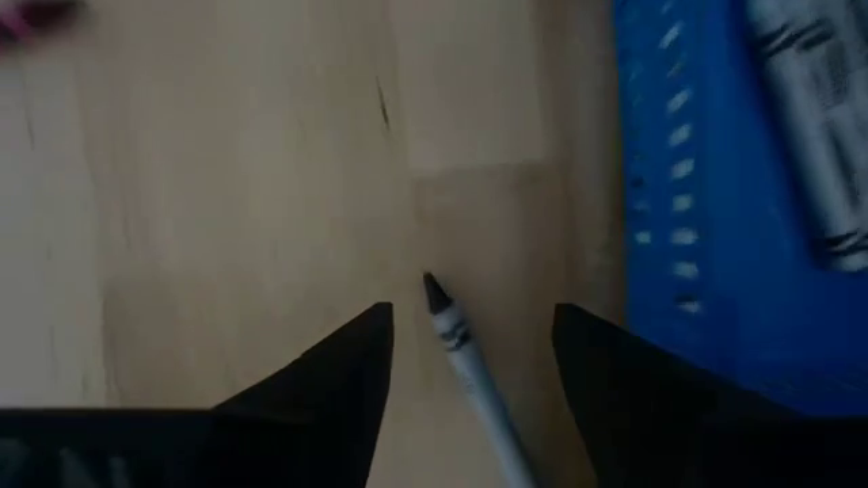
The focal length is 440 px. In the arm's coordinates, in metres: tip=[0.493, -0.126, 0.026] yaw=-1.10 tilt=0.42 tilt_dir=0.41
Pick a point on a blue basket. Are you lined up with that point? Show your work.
Blue basket: pixel (739, 304)
Where the gripper would land: (469, 317)
Gap right in the picture ≈ 0.081 m
Gap up in the picture ≈ 0.004 m
Picture right, in the arm's axes = (cos(yaw), sin(yaw)) = (cos(-1.10), sin(-1.10)) = (0.454, -0.891)
Picture up, in the arm's axes = (-sin(yaw), cos(yaw)) = (0.891, 0.454)
Move = gap right × picture right + gap up × picture up = 0.081 × (0.454, -0.891) + 0.004 × (0.891, 0.454) = (0.040, -0.070) m
Goal = tip + move = (0.493, -0.126) + (0.040, -0.070) = (0.533, -0.196) m
Distance to move = √(0.040² + (-0.070)²) = 0.081 m
Lined up (within 0.02 m)? 0.081 ≥ 0.02, so no
